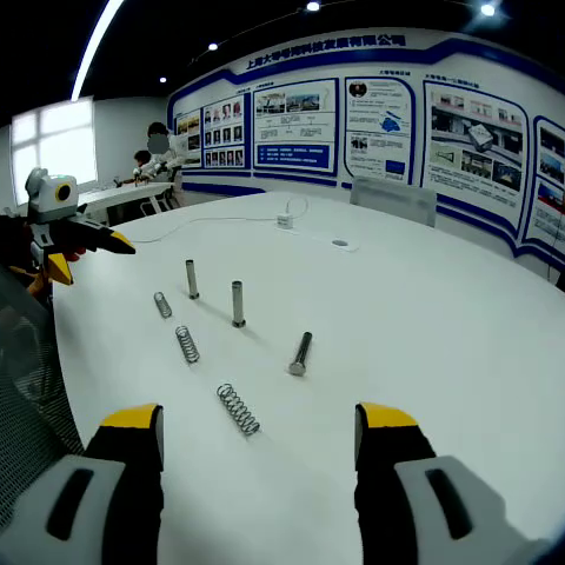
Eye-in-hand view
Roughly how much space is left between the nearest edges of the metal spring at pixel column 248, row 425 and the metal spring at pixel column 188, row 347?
approximately 4.5 centimeters
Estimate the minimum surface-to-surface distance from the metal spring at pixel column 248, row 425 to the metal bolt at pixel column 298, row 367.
approximately 6.0 centimeters
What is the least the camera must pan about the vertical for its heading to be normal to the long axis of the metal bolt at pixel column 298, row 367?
approximately 79 deg
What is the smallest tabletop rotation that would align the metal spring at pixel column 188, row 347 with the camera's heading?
approximately 37 deg
